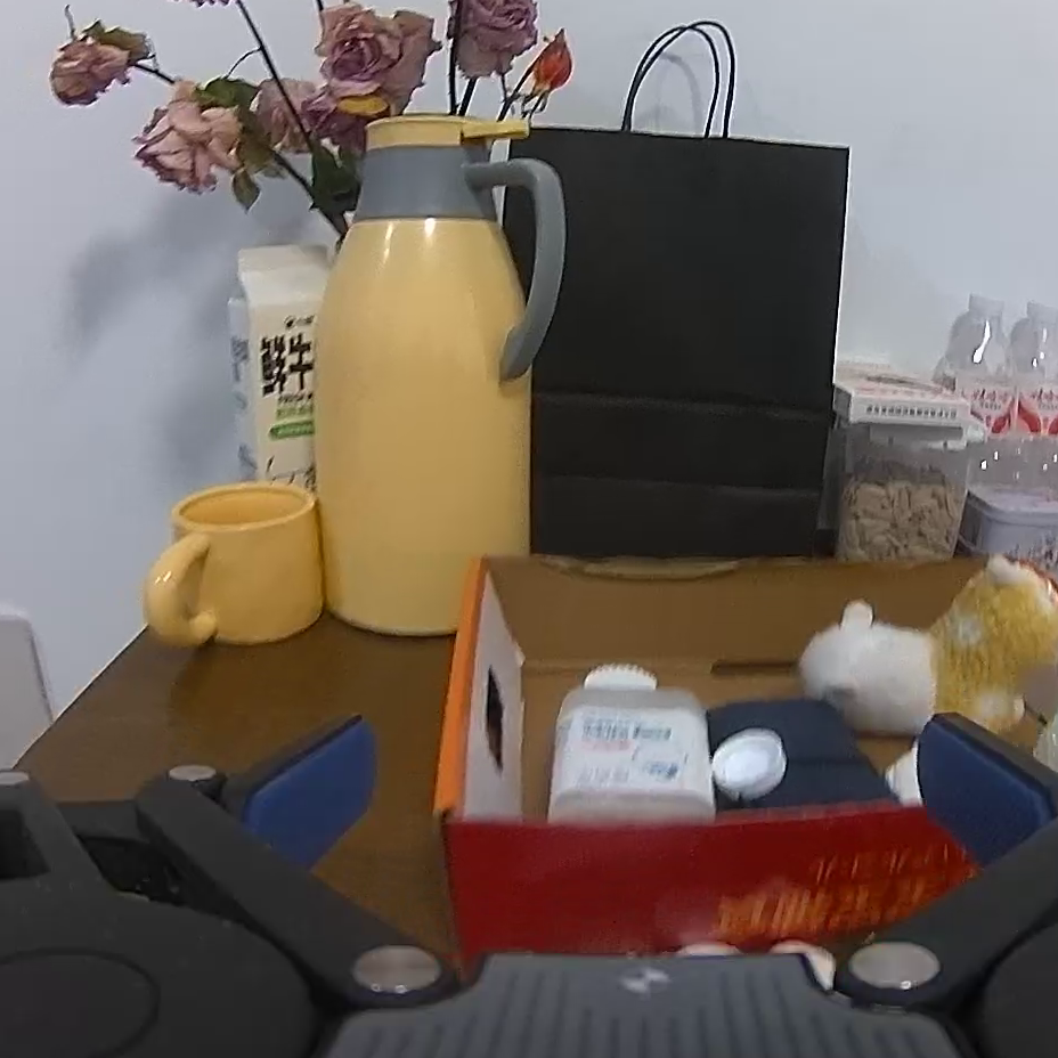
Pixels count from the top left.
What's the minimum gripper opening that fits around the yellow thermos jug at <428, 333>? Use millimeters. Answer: 128 mm
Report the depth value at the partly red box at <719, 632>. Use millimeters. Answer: 484 mm
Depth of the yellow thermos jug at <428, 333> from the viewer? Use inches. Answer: 18.3 in
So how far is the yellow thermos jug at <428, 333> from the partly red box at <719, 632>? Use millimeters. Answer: 238 mm
